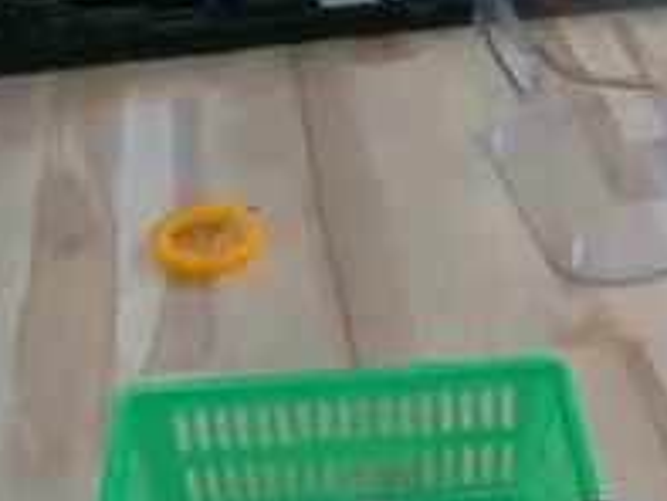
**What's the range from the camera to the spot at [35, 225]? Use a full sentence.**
The distance from the camera to the spot at [35, 225] comes out to 55.7cm.

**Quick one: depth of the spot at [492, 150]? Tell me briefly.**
The spot at [492, 150] appears at a camera distance of 58.1cm.

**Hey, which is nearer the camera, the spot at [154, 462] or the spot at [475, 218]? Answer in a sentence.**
In the depth comparison of the spot at [154, 462] and the spot at [475, 218], the closer one is the spot at [154, 462].

